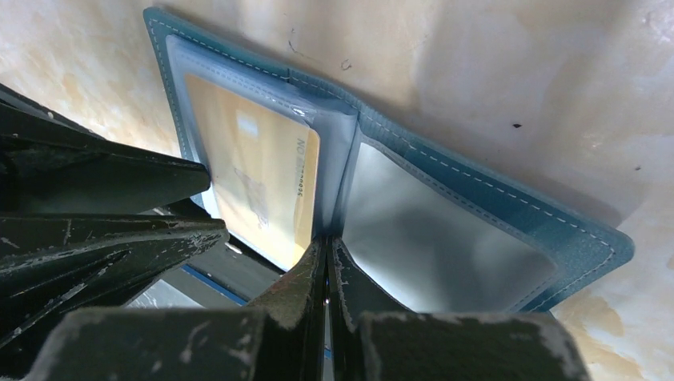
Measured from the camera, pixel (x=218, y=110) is 11.8 cm away.
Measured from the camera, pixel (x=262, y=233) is 15.2 cm away.
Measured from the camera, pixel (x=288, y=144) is 10.9 cm away.
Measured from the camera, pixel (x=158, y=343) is 3.1 cm away.
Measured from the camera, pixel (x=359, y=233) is 12.8 cm away.
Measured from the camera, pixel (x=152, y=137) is 17.6 cm away.
